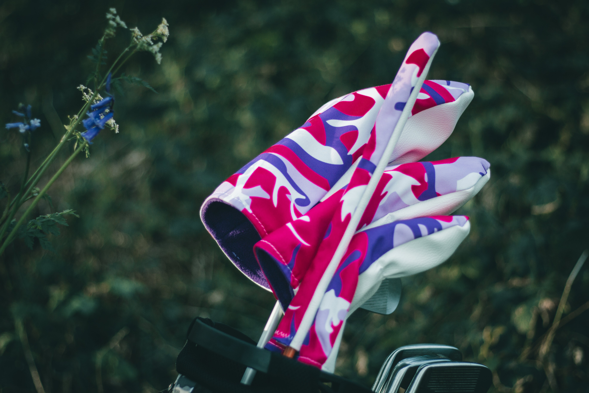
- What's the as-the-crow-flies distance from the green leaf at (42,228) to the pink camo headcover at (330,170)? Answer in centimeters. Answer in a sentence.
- It comes to 31.1 cm.
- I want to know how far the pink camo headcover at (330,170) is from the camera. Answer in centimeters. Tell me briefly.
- Close to 60.1 cm.
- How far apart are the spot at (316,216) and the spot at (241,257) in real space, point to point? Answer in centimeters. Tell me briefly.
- About 12.8 cm apart.
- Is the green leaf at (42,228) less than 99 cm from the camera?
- Yes.
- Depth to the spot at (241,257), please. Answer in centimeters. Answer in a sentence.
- That's 62.1 cm.
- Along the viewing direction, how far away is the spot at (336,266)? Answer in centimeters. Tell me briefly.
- 51.4 cm, roughly.
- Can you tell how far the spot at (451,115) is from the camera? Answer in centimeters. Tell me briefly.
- 60.8 cm from the camera.
